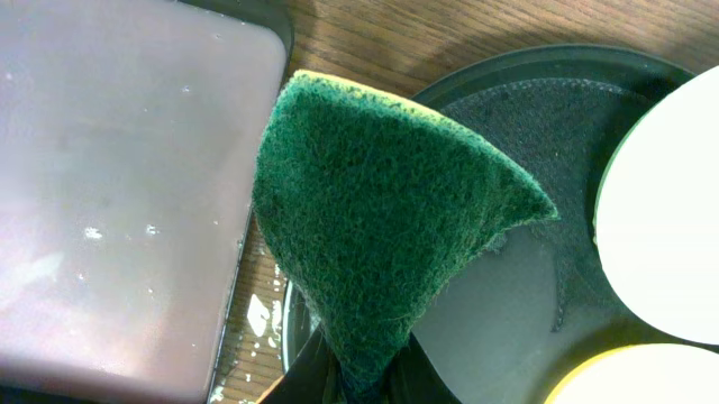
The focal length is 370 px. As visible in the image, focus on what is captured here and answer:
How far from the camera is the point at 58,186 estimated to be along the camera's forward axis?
217 mm

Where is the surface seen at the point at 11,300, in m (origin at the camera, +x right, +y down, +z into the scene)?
(-0.216, 0.060, 0.222)

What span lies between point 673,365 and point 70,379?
1.340 feet

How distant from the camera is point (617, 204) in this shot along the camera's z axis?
0.766 ft

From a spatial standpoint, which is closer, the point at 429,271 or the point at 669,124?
the point at 429,271

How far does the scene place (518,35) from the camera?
0.235m

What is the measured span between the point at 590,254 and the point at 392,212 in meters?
0.243

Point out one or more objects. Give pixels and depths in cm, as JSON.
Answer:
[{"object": "sponge", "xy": [382, 225], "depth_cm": 6.7}, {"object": "maroon tray", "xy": [112, 168], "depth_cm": 21.9}]

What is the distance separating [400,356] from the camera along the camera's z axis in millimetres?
69

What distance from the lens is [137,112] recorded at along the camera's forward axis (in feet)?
0.711

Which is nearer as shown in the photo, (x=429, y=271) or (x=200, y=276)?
(x=429, y=271)

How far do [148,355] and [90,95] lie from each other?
16.5 cm

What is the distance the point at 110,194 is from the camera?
0.221 metres

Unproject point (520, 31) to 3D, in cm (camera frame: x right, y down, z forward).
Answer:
(10.2, -11.1, 23.4)

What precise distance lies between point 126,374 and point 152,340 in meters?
0.028

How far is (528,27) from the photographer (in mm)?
235

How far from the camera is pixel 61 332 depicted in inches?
8.95
